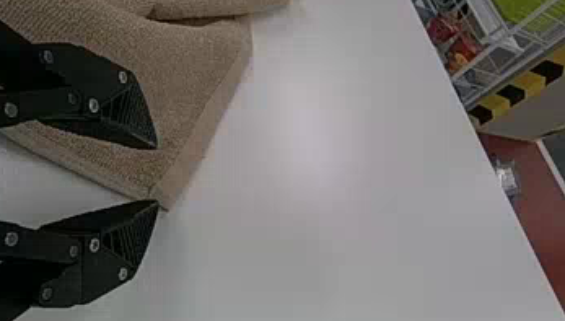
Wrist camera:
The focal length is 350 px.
Estimate depth: the spot at column 412, row 204. In m, please. A rough figure will do.
=> Roughly 0.33 m
How far does the spot at column 543, row 222 lie from the point of view of this shot (m)? A rough figure will do.
=> Roughly 2.07 m
Q: distance between the spot at column 124, row 176 and the spot at column 412, row 204 (m)? A rough figure will do.
=> Roughly 0.25 m
Tell me which of the spot at column 98, row 21 and the spot at column 564, row 28 sits nearer to the lens.
=> The spot at column 98, row 21
distance camera the spot at column 59, row 49
In m, please. A rough figure will do.
=> Roughly 0.13 m
am i right that the spot at column 124, row 176 is further from camera than the spot at column 251, row 113
(yes/no)
=> No
